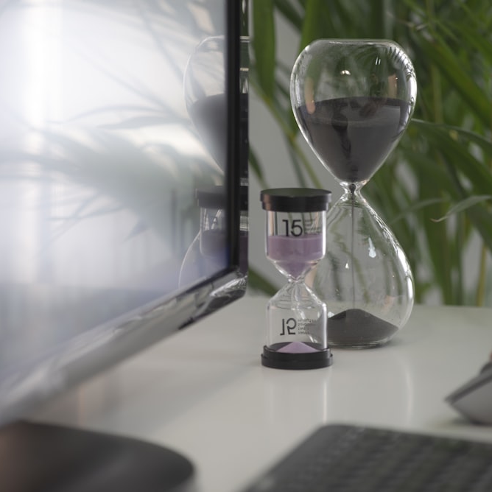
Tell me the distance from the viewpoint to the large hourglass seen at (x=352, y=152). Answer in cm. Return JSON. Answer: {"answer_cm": 87.3}
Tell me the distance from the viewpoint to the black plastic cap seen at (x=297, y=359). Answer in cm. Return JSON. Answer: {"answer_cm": 84.0}
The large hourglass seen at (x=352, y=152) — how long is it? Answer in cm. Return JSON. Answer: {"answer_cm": 19.4}
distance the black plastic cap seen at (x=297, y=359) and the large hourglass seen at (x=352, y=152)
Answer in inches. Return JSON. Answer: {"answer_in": 5.3}
